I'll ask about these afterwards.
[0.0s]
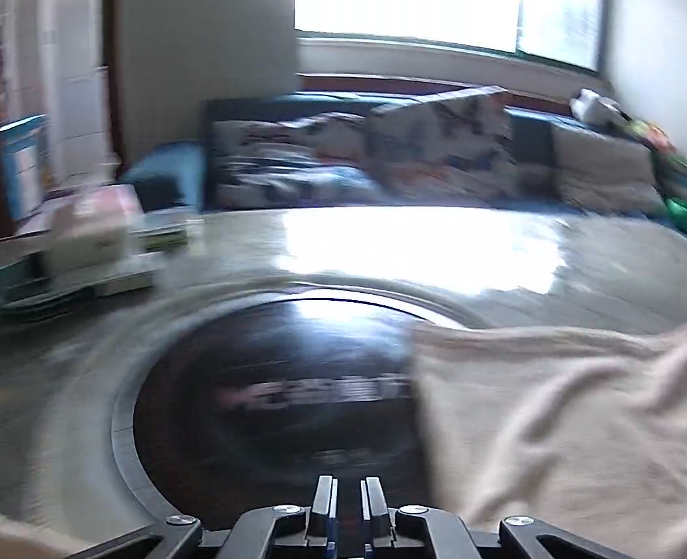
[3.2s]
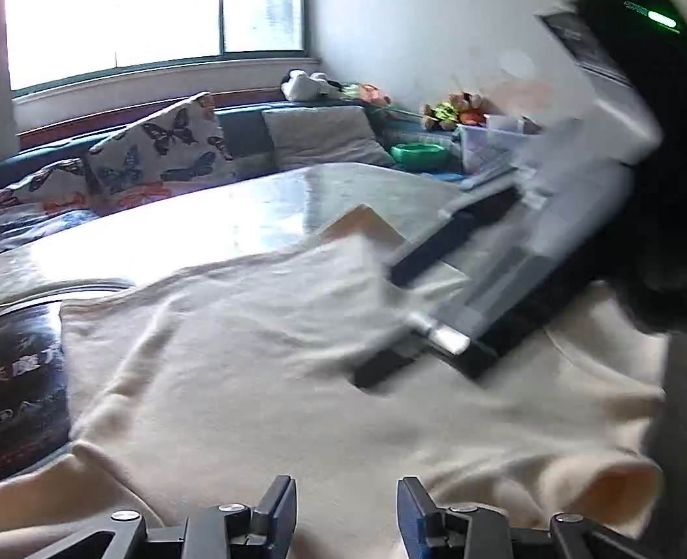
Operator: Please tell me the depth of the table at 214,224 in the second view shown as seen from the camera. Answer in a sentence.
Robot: The camera sees the table at 214,224 in the second view shown at a depth of 52.6 centimetres.
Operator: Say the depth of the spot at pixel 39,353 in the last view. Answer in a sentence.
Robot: The camera sees the spot at pixel 39,353 in the last view at a depth of 28.9 centimetres.
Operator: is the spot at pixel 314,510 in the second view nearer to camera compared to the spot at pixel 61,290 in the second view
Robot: Yes
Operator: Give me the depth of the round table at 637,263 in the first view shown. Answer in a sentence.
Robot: The depth of the round table at 637,263 in the first view shown is 50.0 centimetres.
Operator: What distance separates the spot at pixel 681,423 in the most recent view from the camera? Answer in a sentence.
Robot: The depth of the spot at pixel 681,423 in the most recent view is 20.4 centimetres.
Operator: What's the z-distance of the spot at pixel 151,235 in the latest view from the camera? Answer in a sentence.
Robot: The spot at pixel 151,235 in the latest view lies at roughly 50.4 centimetres from the camera.
